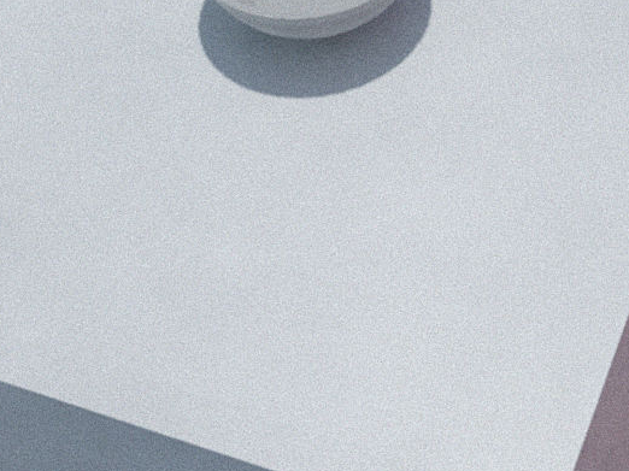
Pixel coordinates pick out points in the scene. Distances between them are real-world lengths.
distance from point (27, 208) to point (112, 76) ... 0.060 m
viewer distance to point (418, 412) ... 0.395 m
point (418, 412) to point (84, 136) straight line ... 0.153 m
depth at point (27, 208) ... 0.460 m
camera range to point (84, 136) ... 0.476 m
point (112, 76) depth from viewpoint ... 0.491 m
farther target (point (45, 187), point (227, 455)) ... point (45, 187)
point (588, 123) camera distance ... 0.450 m
